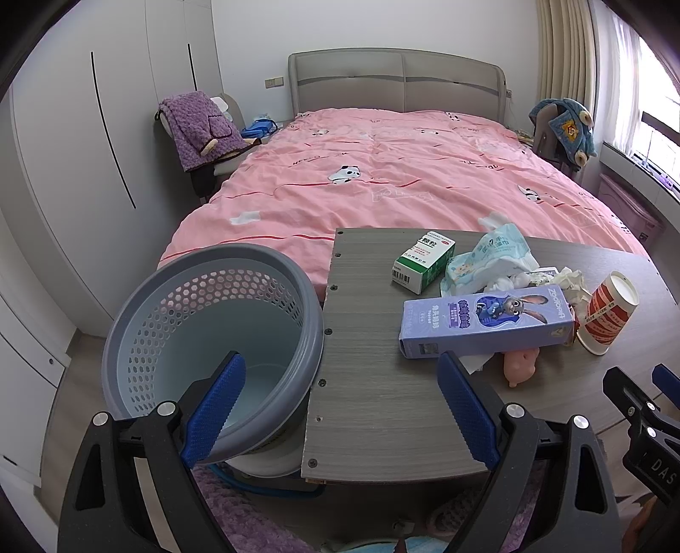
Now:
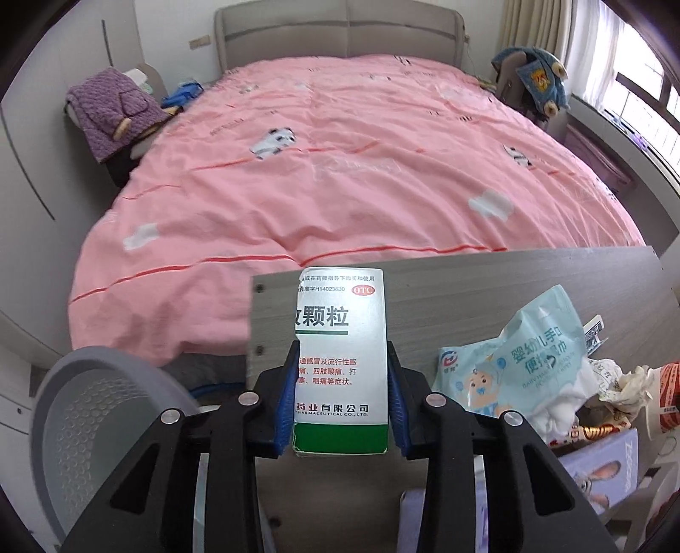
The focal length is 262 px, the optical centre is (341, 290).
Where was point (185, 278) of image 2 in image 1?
[280, 244]
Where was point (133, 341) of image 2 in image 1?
hidden
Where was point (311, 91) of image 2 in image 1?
[372, 140]
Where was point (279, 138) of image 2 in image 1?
[349, 172]
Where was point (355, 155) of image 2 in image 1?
[402, 188]
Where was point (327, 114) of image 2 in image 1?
[384, 159]
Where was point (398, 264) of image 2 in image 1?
[416, 230]
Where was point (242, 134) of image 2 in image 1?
[320, 167]
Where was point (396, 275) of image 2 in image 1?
[413, 233]
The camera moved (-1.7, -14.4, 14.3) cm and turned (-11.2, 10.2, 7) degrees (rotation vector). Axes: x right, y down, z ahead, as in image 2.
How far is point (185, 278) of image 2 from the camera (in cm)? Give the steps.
Match in image 1: (280, 244)
Lens distortion: too large to triangulate
Estimated depth ≈ 28.7 cm
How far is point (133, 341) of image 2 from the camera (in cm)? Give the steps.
Match in image 1: hidden, so can't triangulate
Estimated depth ≈ 27.8 cm
